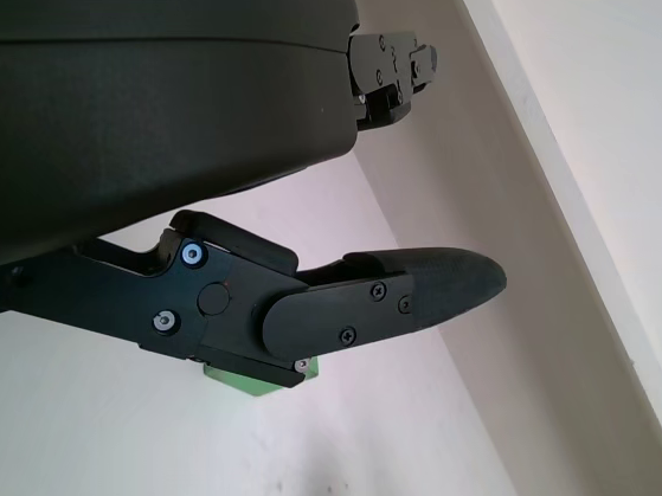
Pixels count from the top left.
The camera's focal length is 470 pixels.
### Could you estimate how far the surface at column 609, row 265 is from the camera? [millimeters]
Roughly 568 millimeters.

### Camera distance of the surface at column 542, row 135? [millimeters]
The depth is 558 millimeters.

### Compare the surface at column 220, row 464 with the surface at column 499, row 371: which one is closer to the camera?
That would be the surface at column 220, row 464.

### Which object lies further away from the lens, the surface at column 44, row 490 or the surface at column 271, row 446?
The surface at column 271, row 446 is the more distant one.

